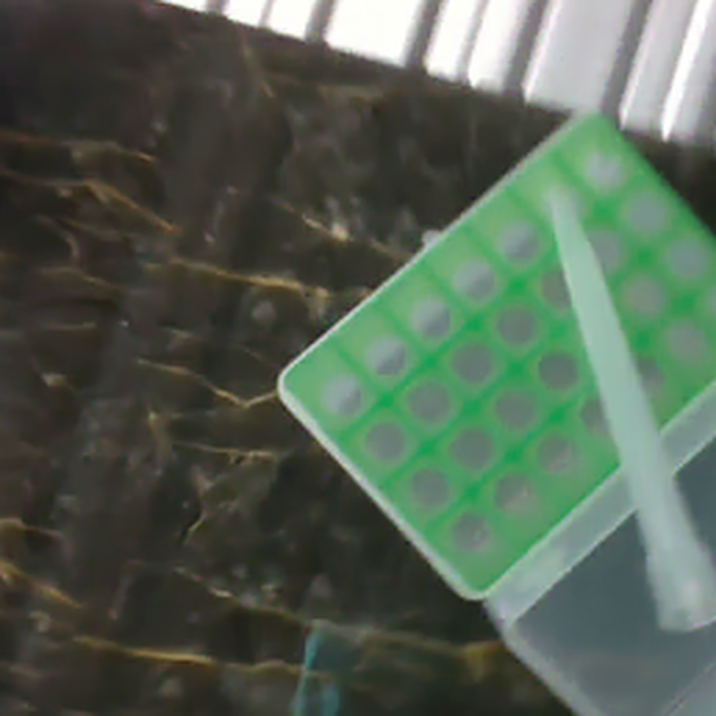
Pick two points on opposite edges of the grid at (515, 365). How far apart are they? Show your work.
Actual span ~ 12.2 cm
Endpoints: (370, 493), (689, 213)
Span in the image = sqrt((689 - 370)**2 + (493 - 213)**2) = 424 px
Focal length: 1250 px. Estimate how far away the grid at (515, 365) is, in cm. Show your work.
Depth = focal length * actual span / span in the image = 1250 * 12.2 / 424 = 36.0 cm
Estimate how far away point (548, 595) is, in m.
0.36
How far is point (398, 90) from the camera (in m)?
0.49
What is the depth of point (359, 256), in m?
0.49
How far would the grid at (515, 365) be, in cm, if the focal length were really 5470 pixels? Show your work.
Depth = focal length * actual span / span in the image = 5470 * 12.2 / 424 = 157.4 cm
